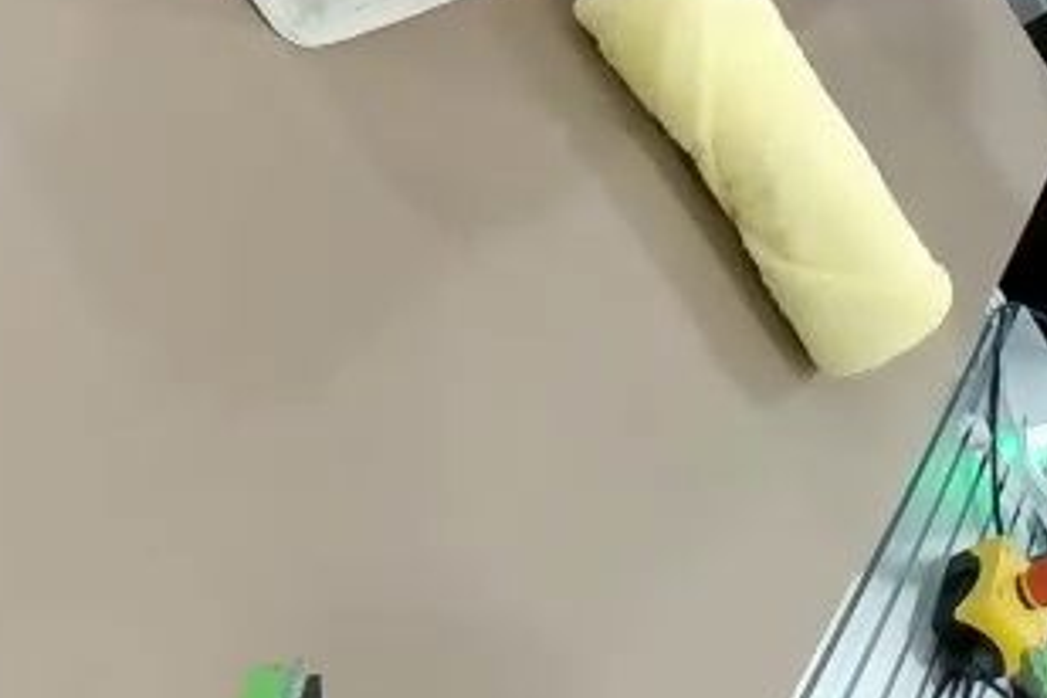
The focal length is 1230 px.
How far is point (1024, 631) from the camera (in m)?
0.865
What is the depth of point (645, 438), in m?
0.491
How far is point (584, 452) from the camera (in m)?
0.463
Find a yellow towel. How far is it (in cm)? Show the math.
Location: (764, 154)
Endpoints: (713, 191), (836, 107)
Span in pixels = √((836 − 713)² + (191 − 107)²) = 149 px
Real span ≈ 7.0 cm
Depth = focal length × real span ÷ span in pixels = 1230 × 7.0 ÷ 149 = 57.8 cm
